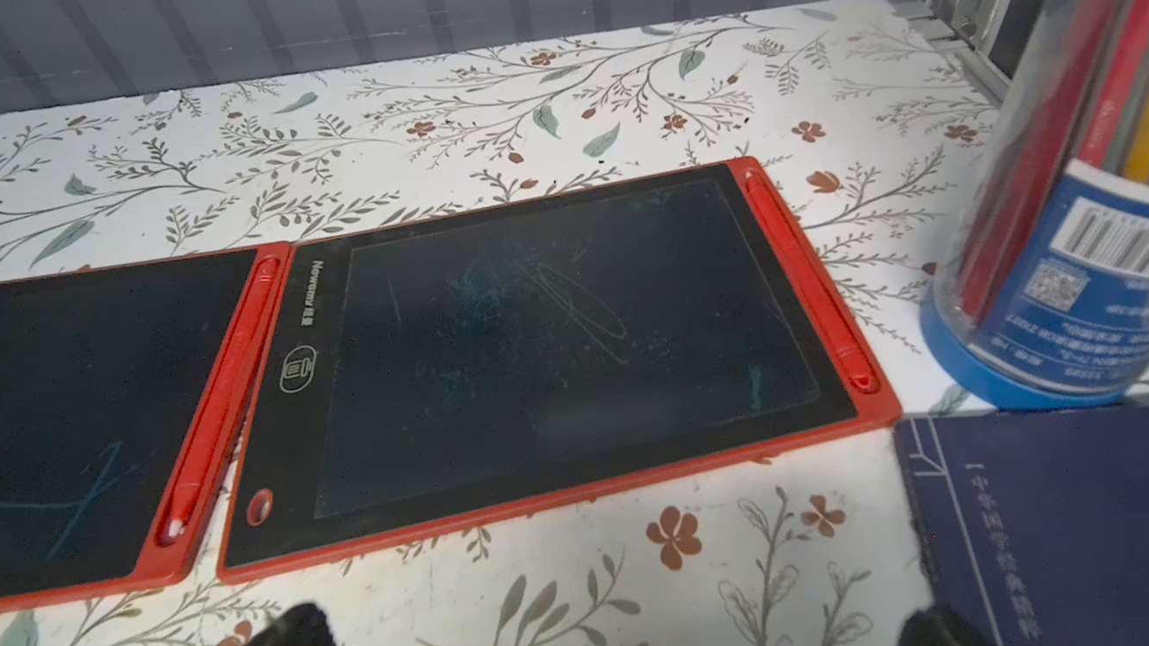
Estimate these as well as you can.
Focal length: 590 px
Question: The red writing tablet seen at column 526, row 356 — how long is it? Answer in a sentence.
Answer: Judging from the image, the red writing tablet seen at column 526, row 356 is about 21.6 centimetres long.

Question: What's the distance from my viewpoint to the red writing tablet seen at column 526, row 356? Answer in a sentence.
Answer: By my estimate, the red writing tablet seen at column 526, row 356 is 21.3 centimetres from the camera.

